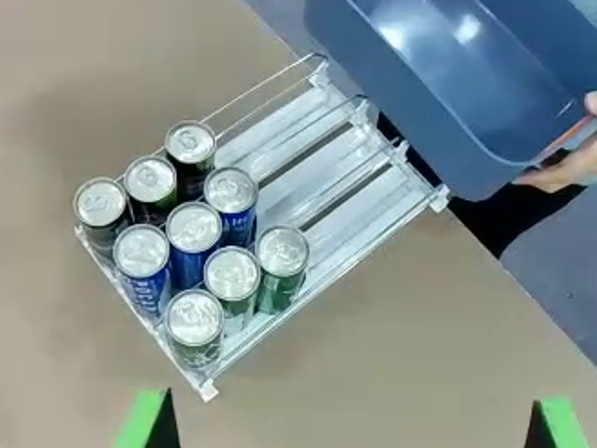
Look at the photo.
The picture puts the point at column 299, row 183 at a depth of seventy-nine centimetres.
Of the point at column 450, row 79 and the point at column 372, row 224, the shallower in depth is the point at column 450, row 79.
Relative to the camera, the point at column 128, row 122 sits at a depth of eighty-one centimetres.
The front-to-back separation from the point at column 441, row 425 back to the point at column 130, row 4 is nineteen centimetres.
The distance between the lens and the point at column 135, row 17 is eighty-seven centimetres.
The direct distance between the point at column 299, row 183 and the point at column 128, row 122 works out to twenty-three centimetres.
